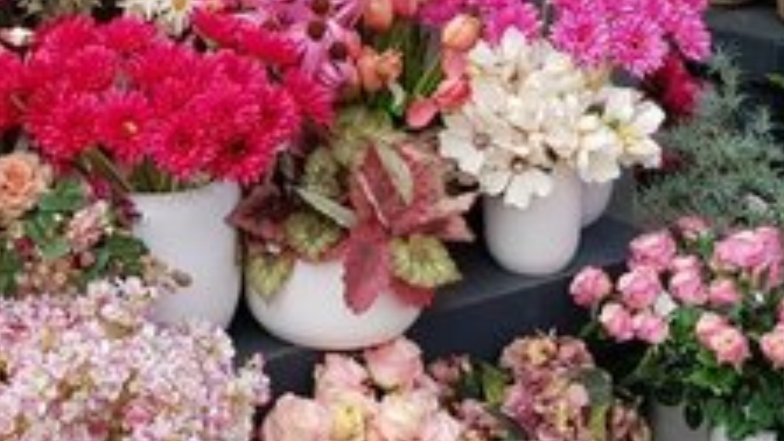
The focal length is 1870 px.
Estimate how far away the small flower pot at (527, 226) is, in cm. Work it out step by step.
Edges: (553, 174), (553, 276)
Actual span ≈ 15.0 cm
Apparent span = 276 - 174 = 102 px
Depth = focal length × actual span / apparent span = 1870 × 15.0 / 102 = 275.0 cm
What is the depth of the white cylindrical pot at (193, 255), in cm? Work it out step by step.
Edges: (214, 182), (214, 328)
Actual span ≈ 19.0 cm
Apparent span = 328 - 182 = 146 px
Depth = focal length × actual span / apparent span = 1870 × 19.0 / 146 = 243.4 cm
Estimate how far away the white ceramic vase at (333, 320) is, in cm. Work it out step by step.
Edges: (246, 301), (421, 308)
Actual span ≈ 23.5 cm
Apparent span = √((421 - 246)² + (308 - 301)²) = 175 px
Depth = focal length × actual span / apparent span = 1870 × 23.5 / 175 = 251.1 cm
